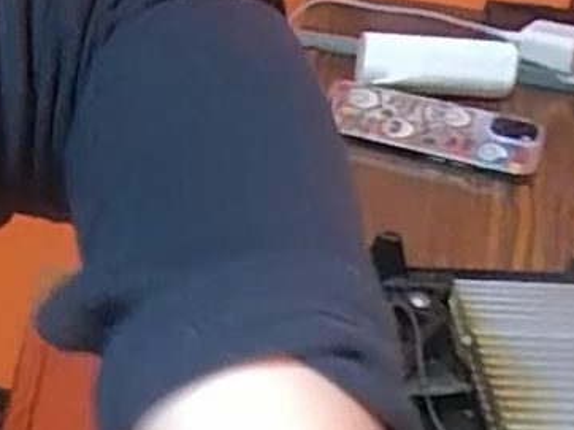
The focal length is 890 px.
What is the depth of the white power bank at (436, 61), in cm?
63.1
